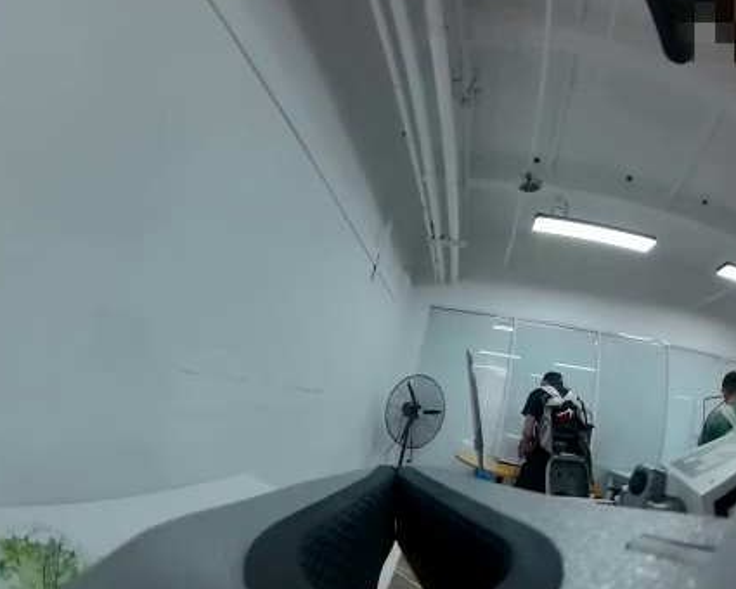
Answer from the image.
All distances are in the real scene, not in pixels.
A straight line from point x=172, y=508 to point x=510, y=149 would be 11.4 ft long.
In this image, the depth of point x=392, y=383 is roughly 9.9 ft.
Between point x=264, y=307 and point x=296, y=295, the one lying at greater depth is point x=296, y=295.
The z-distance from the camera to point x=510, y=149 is 7.9 ft.
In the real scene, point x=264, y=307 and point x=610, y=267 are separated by 13.4 ft, point to point.
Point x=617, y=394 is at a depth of 7.0 ft.
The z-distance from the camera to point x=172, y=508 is 1.4 ft.
